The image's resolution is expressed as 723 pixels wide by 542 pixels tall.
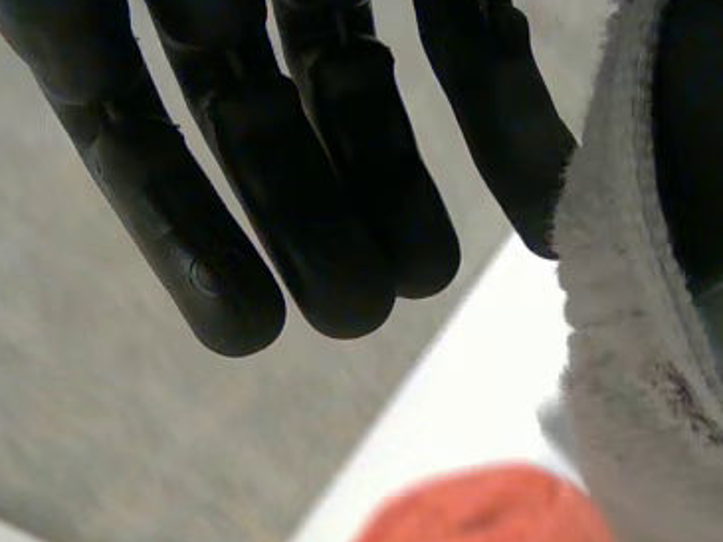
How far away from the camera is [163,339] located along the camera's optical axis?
65.4 centimetres

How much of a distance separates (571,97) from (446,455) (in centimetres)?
35.5

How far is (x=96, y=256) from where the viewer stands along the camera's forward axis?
0.635 meters

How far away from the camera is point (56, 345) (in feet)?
2.082

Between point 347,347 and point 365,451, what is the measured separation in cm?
9.5

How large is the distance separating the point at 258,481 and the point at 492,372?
24.4 centimetres

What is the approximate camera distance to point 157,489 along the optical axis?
0.663 metres

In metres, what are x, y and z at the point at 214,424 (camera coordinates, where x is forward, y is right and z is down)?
(0.672, -0.125, 0.133)

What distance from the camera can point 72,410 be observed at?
0.641 m

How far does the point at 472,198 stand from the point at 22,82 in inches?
14.66

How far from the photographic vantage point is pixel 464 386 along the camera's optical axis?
60.5 centimetres

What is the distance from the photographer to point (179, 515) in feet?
2.196

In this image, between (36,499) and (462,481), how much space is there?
1.214 ft

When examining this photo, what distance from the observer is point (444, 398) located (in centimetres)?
62.3

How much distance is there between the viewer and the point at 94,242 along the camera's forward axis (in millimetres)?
634

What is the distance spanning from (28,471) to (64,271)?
0.163 metres

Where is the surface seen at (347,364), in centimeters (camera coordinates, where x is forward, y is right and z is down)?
(69.7, -1.1, 8.5)

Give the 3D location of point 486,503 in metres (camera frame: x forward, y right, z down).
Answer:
(0.428, 0.071, 0.132)
